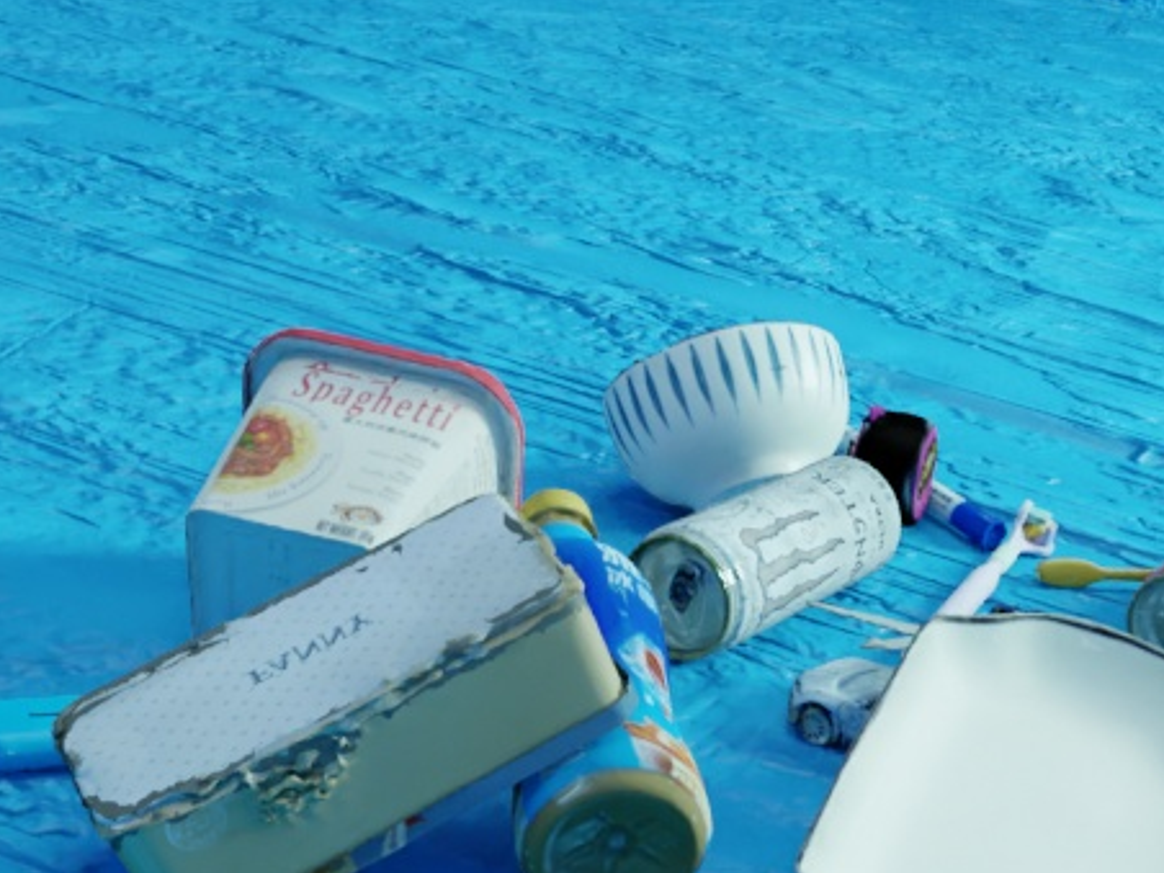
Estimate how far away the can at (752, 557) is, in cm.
102.9
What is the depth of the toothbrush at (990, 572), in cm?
109.0
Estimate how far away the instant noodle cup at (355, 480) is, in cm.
92.9
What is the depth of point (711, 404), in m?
1.083
